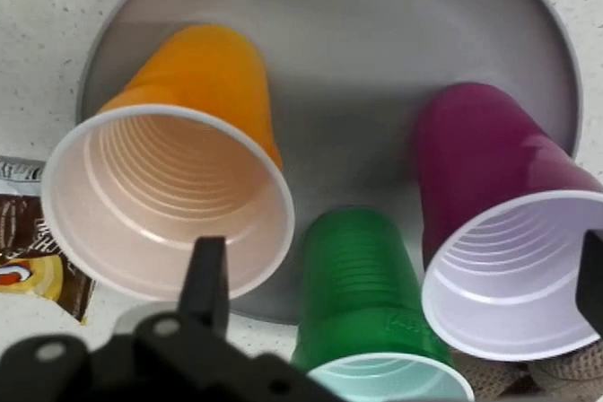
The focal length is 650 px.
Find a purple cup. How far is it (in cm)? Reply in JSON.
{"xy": [511, 200], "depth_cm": 23.7}
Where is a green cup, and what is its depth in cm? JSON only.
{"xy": [371, 353], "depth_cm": 28.7}
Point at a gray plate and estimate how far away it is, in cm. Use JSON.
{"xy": [384, 10], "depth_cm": 31.5}
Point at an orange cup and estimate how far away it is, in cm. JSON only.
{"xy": [177, 200], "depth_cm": 27.4}
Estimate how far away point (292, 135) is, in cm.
35.9
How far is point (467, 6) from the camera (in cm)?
31.1
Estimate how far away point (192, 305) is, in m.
0.124
